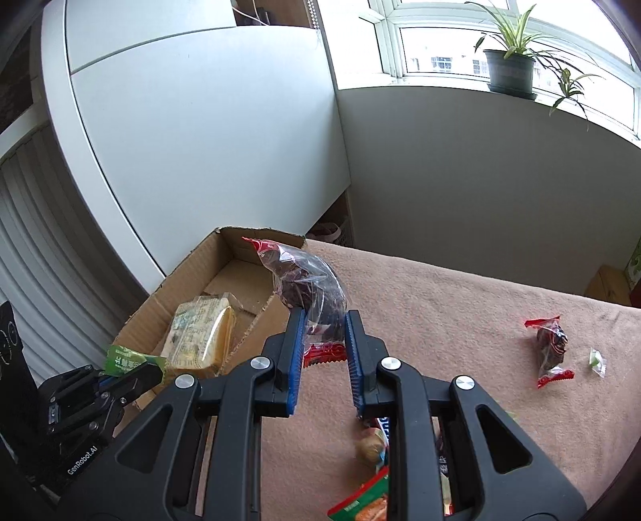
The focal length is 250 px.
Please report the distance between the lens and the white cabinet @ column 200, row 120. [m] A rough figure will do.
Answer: 0.32 m.
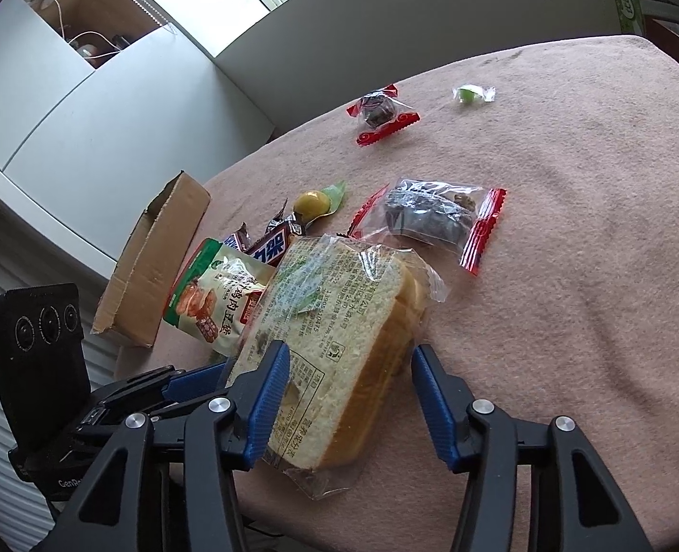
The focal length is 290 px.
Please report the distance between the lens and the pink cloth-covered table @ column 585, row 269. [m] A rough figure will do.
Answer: 0.10 m.
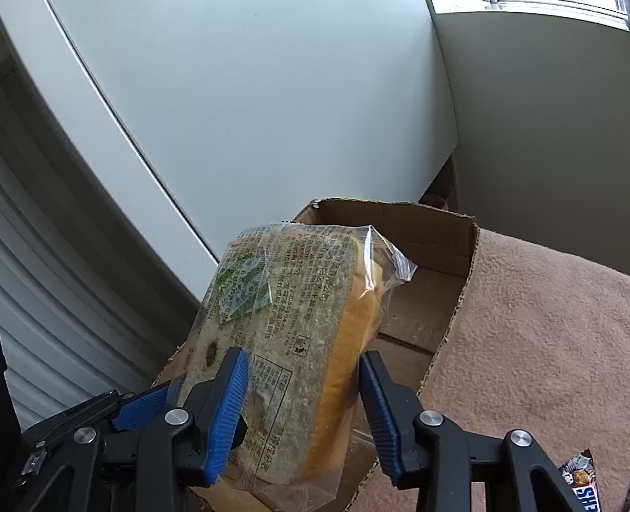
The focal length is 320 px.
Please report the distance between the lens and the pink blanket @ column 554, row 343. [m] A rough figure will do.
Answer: 0.18 m.
